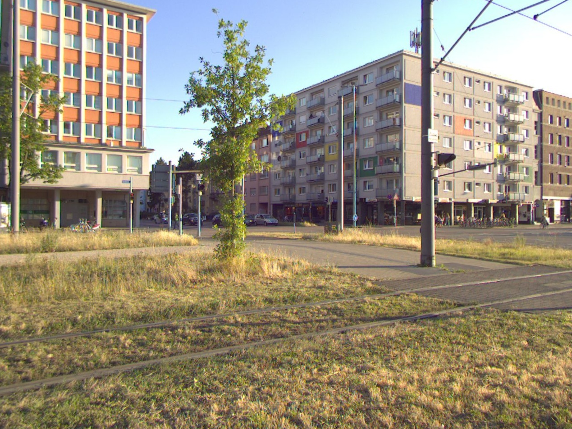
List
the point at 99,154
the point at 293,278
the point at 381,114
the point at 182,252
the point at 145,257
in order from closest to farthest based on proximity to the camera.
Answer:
the point at 293,278 < the point at 145,257 < the point at 182,252 < the point at 99,154 < the point at 381,114

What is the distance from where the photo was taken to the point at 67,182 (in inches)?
1653

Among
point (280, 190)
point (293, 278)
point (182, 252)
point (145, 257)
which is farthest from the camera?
point (280, 190)

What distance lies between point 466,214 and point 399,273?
57830 mm

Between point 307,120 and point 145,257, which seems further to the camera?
point 307,120

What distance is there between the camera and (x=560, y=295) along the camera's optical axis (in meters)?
8.08

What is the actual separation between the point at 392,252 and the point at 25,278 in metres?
10.6

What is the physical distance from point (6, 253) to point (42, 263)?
4.32 meters

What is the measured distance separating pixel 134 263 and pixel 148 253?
1.45 meters

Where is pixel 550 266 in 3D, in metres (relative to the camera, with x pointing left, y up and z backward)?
(-7.02, -1.33, -12.49)

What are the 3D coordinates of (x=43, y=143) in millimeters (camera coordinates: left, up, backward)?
(20612, 5773, -35977)

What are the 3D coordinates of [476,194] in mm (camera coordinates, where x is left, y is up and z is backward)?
(-26713, 2760, -64872)

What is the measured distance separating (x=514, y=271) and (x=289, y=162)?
64.1 metres

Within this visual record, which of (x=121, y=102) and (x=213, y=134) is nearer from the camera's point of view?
(x=213, y=134)

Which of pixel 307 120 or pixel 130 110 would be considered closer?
pixel 130 110

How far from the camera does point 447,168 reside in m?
61.3

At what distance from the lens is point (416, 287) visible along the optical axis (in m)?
8.84

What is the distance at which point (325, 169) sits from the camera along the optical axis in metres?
67.8

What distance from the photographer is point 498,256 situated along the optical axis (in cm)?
1393

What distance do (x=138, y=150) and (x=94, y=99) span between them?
6549 millimetres

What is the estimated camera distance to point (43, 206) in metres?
46.8

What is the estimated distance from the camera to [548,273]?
11.2 meters

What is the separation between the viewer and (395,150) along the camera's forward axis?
57.3 metres
